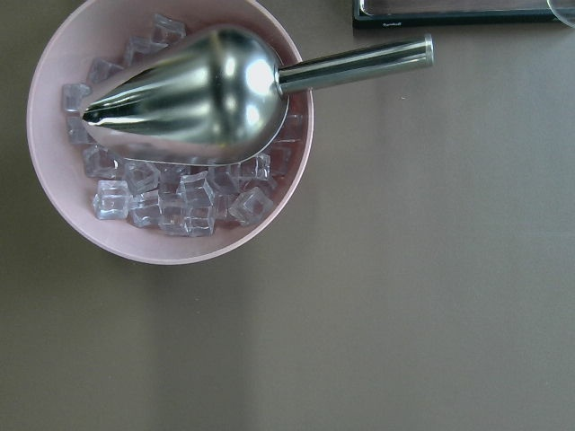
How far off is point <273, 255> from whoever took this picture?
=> 380 millimetres
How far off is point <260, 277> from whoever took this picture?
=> 381 millimetres
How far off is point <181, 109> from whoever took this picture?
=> 276 millimetres
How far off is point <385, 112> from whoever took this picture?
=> 375 millimetres
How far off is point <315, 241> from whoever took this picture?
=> 378 millimetres
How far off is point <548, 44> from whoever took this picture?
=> 368 millimetres
